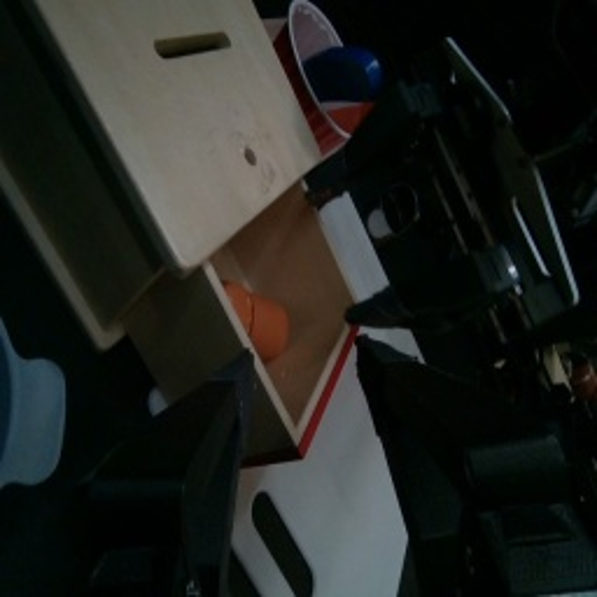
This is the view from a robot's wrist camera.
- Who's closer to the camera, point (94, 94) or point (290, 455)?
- That would be point (94, 94).
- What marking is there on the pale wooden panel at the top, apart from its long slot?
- A small dark round spot
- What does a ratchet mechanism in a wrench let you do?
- Turn a fastener without repositioning the wrench
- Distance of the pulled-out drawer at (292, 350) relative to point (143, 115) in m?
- About 0.175 metres, straight-line.
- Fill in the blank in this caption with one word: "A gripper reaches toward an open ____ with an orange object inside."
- drawer
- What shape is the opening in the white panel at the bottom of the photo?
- It is a long slot with rounded ends.
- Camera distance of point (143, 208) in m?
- Approximately 0.152 metres.
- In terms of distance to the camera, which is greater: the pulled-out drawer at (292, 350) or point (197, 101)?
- My answer is the pulled-out drawer at (292, 350).
